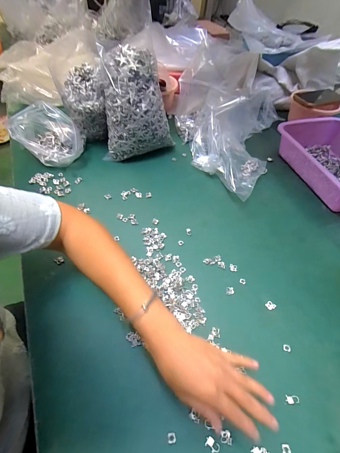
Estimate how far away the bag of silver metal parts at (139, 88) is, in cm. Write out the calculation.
Edges: (116, 41), (140, 156)
Actual size ≈ 28.3 cm
Size in the image = sqrt((140 - 116)^2 + (156 - 41)^2) = 117 px
Focal length ≈ 230 px
Depth = focal length * actual size / size in the image = 230 * 28.3 / 117 = 55.6 cm
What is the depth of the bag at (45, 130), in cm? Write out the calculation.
Edges: (18, 111), (77, 159)
Actual size ≈ 18.1 cm
Size in the image = sqrt((77 - 18)^2 + (159 - 111)^2) = 76 px
Depth = focal length * actual size / size in the image = 230 * 18.1 / 76 = 54.8 cm
